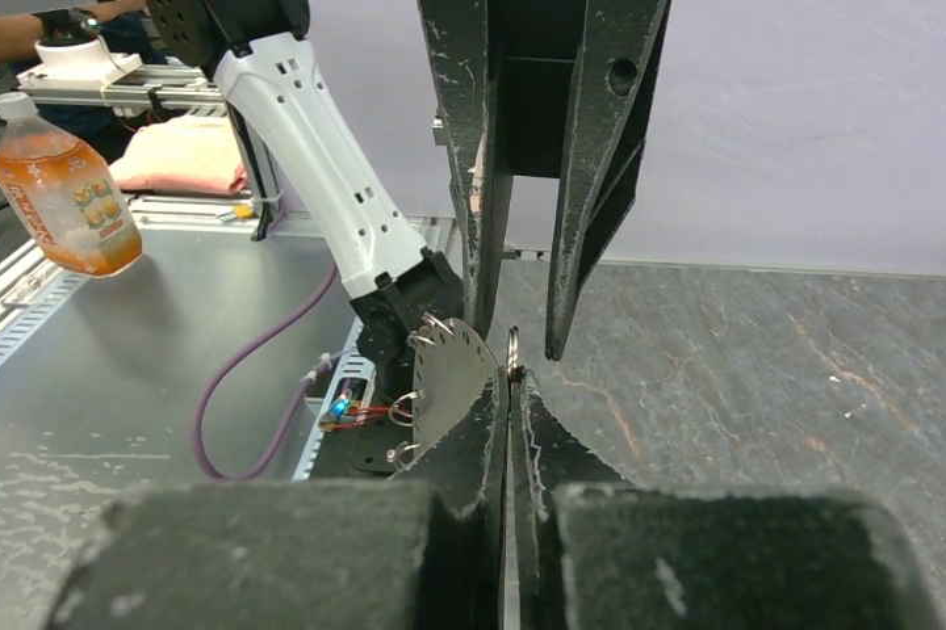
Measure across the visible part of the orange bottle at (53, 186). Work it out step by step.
True span ≈ 10.8 cm
Edge pixels: (14, 212), (101, 157)
Span in the image = √((101 − 14)² + (212 − 157)²) = 103 px
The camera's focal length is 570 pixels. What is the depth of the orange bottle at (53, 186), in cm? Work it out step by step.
Distance from the camera = focal length × true span ÷ span in the image = 570 × 10.8 ÷ 103 = 59.8 cm
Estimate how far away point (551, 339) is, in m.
0.167
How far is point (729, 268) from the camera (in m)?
0.723
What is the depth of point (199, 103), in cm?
104.2
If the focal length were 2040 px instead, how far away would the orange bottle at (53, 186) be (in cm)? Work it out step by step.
Distance from the camera = focal length × true span ÷ span in the image = 2040 × 10.8 ÷ 103 = 213.9 cm
